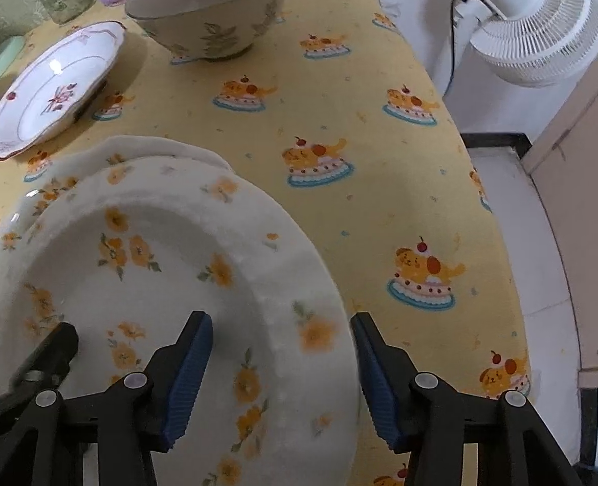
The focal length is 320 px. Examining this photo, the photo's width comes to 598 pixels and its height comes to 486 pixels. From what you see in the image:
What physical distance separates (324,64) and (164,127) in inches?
4.89

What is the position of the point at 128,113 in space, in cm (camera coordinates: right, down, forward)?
(-13.0, -9.9, 20.1)

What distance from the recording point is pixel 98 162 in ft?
0.48

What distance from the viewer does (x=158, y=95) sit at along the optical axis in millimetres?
205

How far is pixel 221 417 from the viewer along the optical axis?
0.11 m

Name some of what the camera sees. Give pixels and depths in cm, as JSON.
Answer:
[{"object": "yellow cake-print tablecloth", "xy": [364, 130], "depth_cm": 18.3}]

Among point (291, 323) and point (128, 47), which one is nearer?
point (291, 323)

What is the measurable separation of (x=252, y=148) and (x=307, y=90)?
60mm

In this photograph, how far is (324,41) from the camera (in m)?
0.22

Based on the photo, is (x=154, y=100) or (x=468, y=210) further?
(x=154, y=100)

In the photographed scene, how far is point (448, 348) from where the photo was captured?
0.14 metres

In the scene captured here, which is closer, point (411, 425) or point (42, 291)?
point (411, 425)

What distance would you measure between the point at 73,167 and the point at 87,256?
0.06 metres

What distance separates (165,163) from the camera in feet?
0.43

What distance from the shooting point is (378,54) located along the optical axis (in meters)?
0.21

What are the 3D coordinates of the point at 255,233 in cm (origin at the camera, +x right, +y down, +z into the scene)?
(-1.6, -0.3, 11.2)

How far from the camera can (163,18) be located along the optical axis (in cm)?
13.9

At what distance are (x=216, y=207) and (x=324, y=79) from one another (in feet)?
0.46
